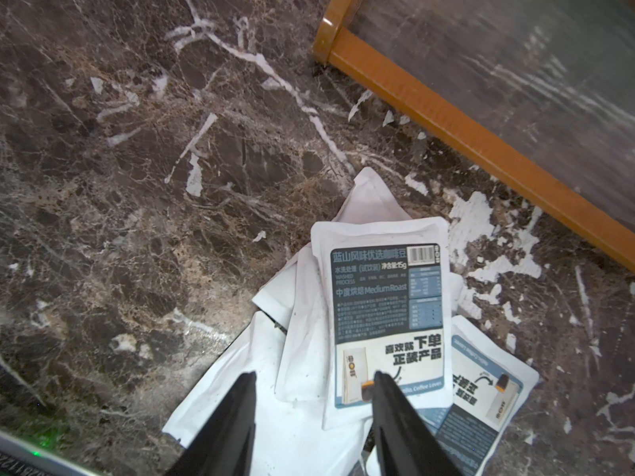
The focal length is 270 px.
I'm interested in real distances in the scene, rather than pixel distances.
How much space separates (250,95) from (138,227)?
4.48 inches

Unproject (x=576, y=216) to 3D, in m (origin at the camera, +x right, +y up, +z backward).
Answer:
(0.187, 0.015, -0.194)

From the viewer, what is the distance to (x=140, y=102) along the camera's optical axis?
0.177 metres

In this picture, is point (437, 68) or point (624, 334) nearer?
point (437, 68)

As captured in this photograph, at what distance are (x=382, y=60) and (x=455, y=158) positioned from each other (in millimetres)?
88

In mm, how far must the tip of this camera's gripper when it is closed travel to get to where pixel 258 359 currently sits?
95

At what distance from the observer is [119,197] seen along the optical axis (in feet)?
0.579

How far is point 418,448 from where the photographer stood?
6.2 cm

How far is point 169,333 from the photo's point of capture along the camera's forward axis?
7.14 inches

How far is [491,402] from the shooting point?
0.669 ft

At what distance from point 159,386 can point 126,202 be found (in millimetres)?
119

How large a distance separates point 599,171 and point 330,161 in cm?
22.3

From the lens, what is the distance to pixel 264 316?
7.25 inches

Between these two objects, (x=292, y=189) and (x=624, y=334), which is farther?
(x=624, y=334)

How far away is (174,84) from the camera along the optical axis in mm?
180

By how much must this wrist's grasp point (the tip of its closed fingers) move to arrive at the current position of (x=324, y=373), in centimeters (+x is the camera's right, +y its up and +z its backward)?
(0.6, -3.2, -7.9)

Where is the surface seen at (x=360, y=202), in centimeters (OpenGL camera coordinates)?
(2.9, 2.3, -18.6)

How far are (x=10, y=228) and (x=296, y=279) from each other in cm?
18.6

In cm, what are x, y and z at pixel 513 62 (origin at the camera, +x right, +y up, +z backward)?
(15.2, 12.8, -20.9)

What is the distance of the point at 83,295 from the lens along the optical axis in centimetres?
17.4

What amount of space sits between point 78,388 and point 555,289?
359 millimetres

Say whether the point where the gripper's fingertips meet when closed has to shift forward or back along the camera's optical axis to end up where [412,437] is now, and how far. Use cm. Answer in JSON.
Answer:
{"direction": "back", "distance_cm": 3.0}

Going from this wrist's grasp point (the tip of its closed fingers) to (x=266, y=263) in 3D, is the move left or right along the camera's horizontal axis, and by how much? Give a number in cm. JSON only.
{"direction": "left", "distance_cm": 3.6}

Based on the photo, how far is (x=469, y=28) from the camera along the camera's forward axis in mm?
204

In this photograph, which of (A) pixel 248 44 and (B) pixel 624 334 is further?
(B) pixel 624 334
